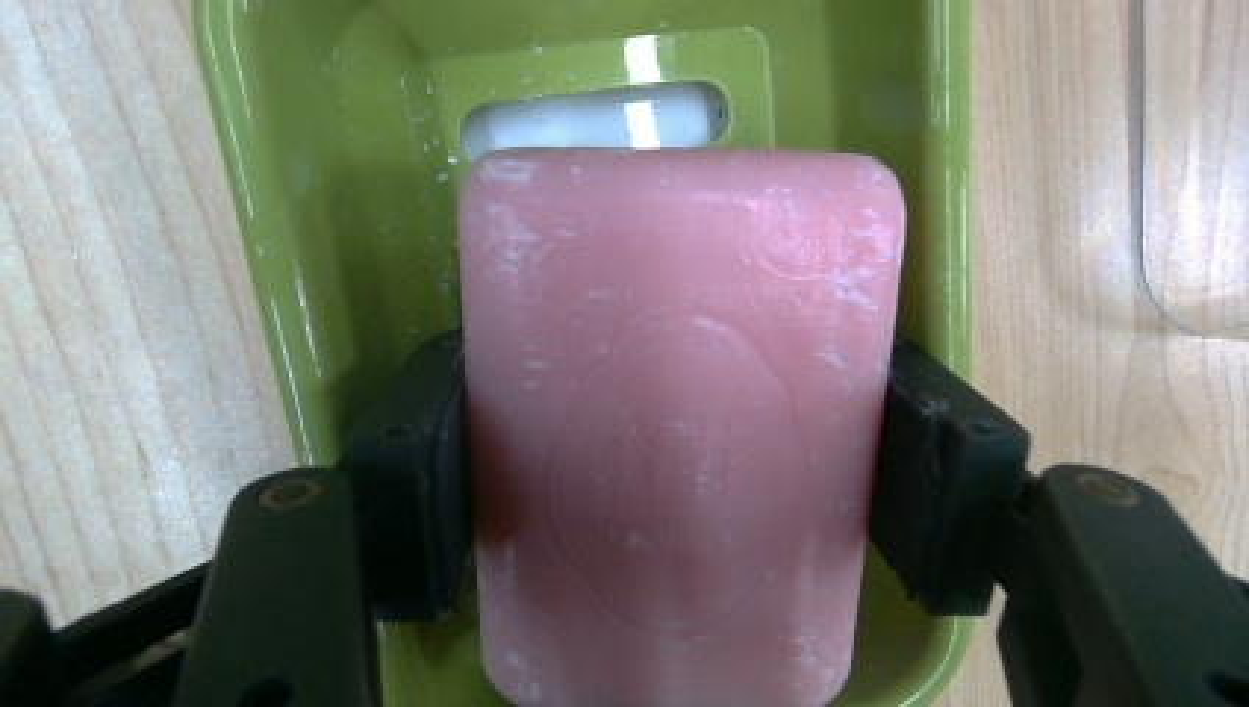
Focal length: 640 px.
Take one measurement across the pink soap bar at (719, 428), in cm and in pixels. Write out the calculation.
Actual size: about 4.4 cm
Edge pixels: (469, 428), (876, 428)
Size in pixels = 876 - 469 = 407 px
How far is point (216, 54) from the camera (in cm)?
7.0
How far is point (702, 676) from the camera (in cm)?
7.4
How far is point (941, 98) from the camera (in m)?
0.08
